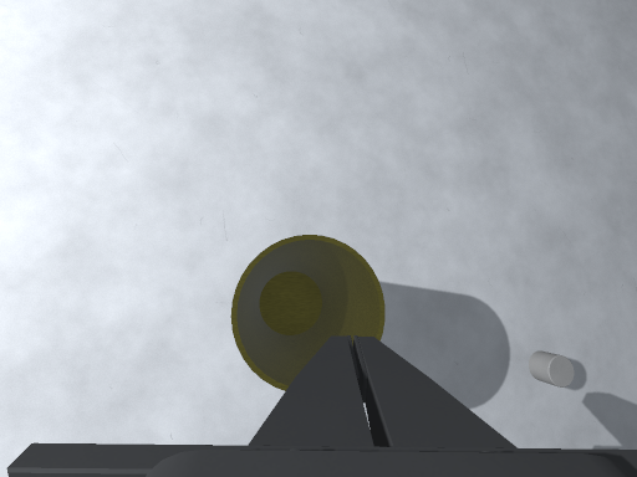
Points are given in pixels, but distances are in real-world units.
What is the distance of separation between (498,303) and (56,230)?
0.40 m

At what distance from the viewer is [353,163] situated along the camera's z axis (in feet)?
1.03

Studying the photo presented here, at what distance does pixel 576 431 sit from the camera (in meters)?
0.32

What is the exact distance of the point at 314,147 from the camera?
1.011ft

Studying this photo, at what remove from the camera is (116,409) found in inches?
9.65

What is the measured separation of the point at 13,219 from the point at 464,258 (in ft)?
1.29

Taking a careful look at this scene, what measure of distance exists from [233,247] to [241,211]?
0.109ft

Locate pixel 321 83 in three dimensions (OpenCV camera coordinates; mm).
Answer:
(3, -154, 320)

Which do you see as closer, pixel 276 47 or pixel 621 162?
pixel 276 47

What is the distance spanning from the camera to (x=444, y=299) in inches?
12.23

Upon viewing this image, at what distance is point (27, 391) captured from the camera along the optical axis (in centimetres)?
23.6

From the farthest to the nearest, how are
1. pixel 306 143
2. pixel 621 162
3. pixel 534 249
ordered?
1. pixel 621 162
2. pixel 534 249
3. pixel 306 143

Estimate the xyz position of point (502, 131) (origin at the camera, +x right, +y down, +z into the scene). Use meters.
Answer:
(0.202, -0.119, 0.354)

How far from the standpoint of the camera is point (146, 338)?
25.6 cm

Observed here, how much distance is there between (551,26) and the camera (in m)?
0.39

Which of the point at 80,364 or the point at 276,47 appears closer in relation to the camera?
the point at 80,364

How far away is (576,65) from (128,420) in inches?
23.44
